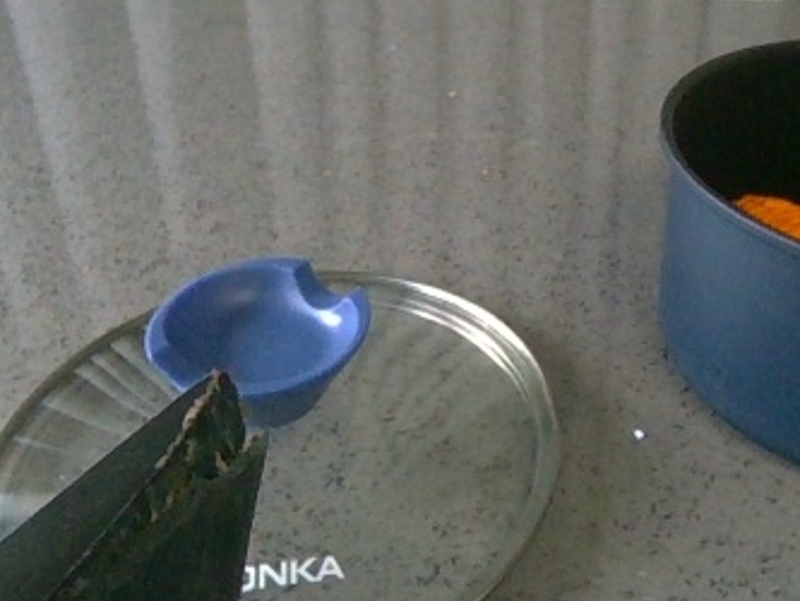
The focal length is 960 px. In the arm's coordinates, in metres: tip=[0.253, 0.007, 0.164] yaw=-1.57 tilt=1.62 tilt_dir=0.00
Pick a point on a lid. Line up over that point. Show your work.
Lid: pixel (407, 489)
Where the gripper would land: below the image
Error right in the image: about -0.044 m
Error up in the image: about 0.134 m
Image right, in the arm's axes = (cos(yaw), sin(yaw)) = (cos(-1.57), sin(-1.57)) = (0.001, -1.000)
Image up, in the arm's axes = (-sin(yaw), cos(yaw)) = (1.000, 0.001)
Move = error right * image right + error up * image up = -0.044 * (0.001, -1.000) + 0.134 * (1.000, 0.001) = (0.134, 0.044) m
Target = tip + move = (0.253, 0.007) + (0.134, 0.044) = (0.387, 0.051) m
Distance to move = sqrt(0.134^2 + 0.044^2) = 0.141 m
Lined up to begin with (within 0.02 m)? 0.141 >= 0.02, so no
